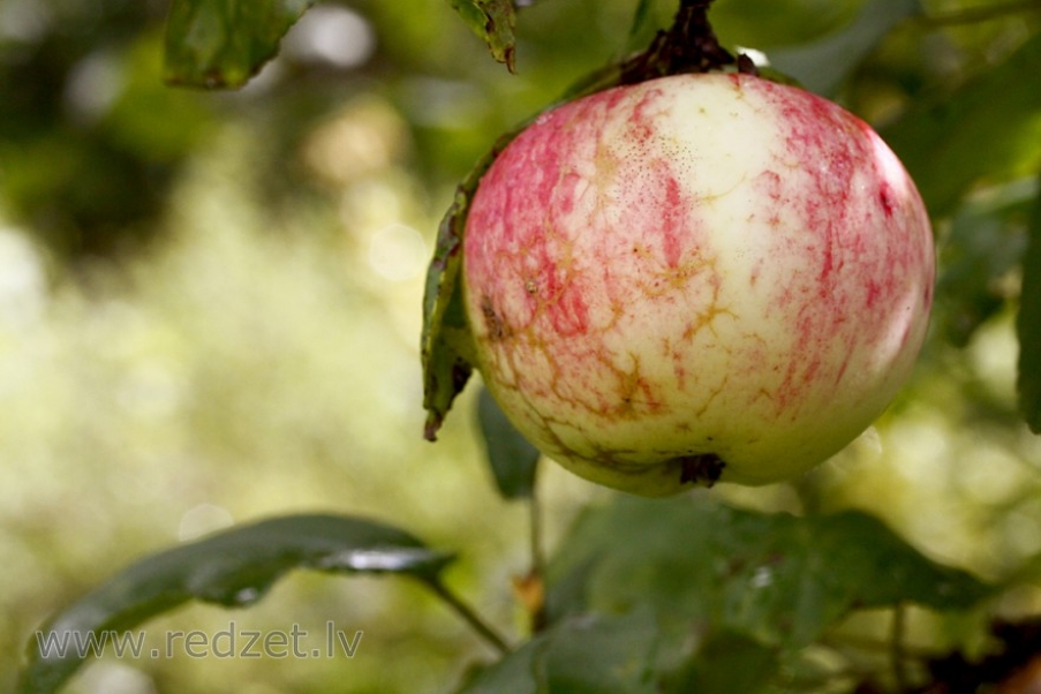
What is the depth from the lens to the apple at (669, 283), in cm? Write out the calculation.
Edge pixels: (461, 283), (934, 283)
Physical size across the line of sight ≈ 6.3 cm
Size in pixels = 934 - 461 = 473 px
Focal length ≈ 5500 px
Distance = focal length × physical size / size in pixels = 5500 × 6.3 / 473 = 73.3 cm
